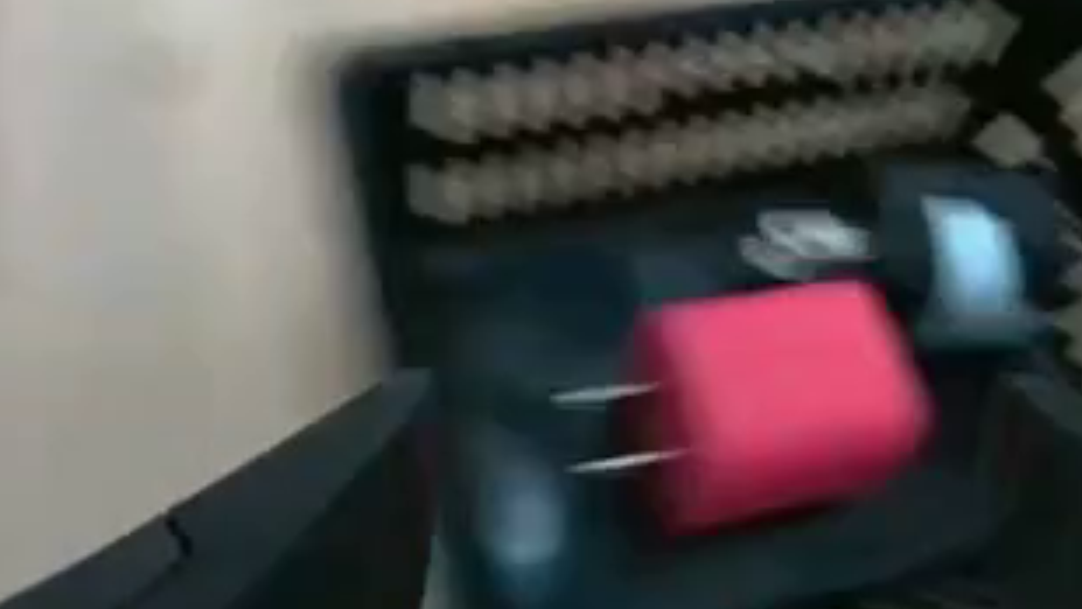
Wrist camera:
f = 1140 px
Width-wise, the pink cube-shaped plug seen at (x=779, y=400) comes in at 5 centimeters.
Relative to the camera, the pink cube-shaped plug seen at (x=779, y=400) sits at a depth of 19 centimeters.
